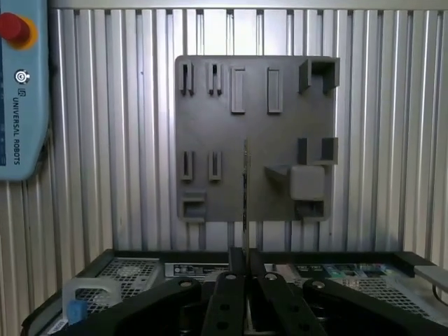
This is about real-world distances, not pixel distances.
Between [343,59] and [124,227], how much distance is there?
37.3 centimetres

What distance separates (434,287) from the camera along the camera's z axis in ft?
1.074

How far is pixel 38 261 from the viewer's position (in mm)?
374

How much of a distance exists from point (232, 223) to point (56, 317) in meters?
0.220

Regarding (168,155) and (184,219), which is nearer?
(184,219)

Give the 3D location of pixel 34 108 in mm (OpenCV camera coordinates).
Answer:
(-222, -74, 321)

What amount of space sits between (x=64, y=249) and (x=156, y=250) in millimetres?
127

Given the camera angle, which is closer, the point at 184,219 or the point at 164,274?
the point at 184,219

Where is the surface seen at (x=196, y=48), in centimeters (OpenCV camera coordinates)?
(-3.6, -16.3, 36.2)

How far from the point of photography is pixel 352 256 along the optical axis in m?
0.365

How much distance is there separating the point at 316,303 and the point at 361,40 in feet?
1.246

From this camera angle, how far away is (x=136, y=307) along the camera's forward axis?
8.5cm

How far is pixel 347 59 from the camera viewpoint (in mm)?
370

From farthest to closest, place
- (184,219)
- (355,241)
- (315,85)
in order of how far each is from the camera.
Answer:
(355,241), (315,85), (184,219)

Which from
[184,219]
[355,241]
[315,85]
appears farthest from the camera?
[355,241]

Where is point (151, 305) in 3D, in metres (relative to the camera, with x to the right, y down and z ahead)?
(-0.023, 0.042, 0.086)

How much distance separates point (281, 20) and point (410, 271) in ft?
1.162

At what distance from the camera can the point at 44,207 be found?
369 mm

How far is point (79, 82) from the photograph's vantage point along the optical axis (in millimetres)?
361

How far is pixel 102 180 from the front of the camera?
14.50 inches

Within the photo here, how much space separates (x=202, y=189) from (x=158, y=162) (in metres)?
0.069

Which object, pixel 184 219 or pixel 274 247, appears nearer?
pixel 184 219

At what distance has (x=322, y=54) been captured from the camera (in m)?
0.365
